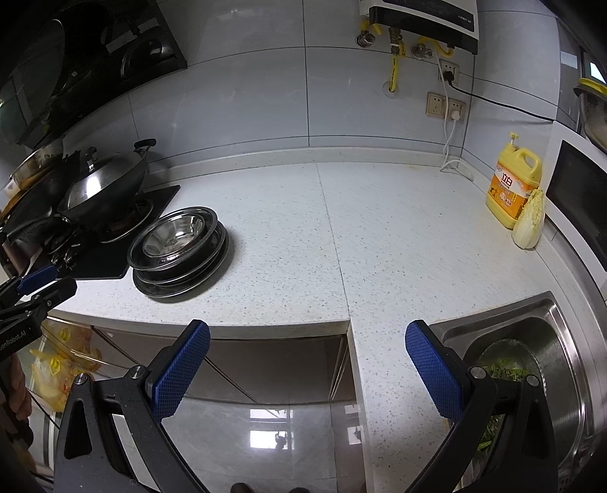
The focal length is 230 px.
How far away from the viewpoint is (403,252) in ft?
1.288

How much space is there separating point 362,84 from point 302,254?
21.48 inches

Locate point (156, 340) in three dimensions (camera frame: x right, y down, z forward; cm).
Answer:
(-27.9, 15.9, 34.9)

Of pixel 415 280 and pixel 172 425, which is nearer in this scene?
pixel 415 280

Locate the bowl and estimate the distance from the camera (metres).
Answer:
(173, 235), 0.401 metres

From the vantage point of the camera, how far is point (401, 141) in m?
0.660

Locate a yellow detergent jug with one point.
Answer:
(511, 189)

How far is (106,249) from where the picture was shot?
430 millimetres

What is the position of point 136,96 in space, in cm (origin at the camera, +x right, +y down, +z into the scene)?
(-54.7, -51.2, 46.2)

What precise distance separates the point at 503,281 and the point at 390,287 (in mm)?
252

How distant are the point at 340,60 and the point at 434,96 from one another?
0.326 metres

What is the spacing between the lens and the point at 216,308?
0.322m

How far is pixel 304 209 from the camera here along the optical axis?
0.499 metres

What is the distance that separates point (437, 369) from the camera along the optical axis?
0.238ft

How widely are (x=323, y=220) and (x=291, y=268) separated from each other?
0.467 feet

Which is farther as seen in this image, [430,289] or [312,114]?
[312,114]

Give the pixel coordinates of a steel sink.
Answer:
(531, 364)

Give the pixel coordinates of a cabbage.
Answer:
(529, 220)

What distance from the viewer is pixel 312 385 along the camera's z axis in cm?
61.4

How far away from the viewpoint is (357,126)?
0.628m

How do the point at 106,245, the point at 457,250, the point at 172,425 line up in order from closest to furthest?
the point at 457,250
the point at 106,245
the point at 172,425
